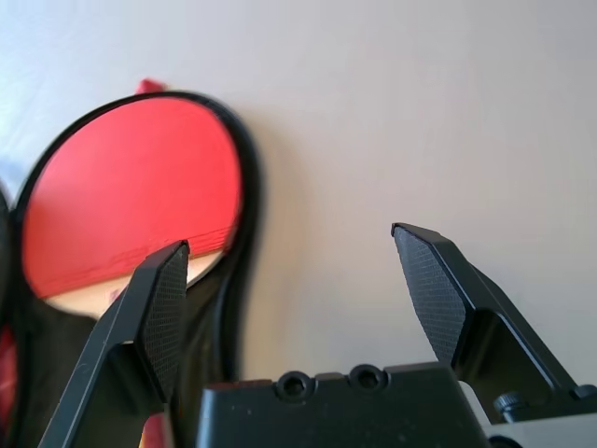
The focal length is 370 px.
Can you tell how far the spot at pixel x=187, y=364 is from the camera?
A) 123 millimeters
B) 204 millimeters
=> B
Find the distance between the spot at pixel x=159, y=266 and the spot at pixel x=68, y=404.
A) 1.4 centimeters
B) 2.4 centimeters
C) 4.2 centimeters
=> C
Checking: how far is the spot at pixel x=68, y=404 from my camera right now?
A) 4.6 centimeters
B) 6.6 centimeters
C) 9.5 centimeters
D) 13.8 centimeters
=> B
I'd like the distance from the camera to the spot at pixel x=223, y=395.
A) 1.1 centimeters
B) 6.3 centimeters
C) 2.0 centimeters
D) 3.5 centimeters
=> B
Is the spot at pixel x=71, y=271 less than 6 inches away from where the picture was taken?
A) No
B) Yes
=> A
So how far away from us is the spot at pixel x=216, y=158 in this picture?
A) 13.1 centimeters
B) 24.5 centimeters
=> B
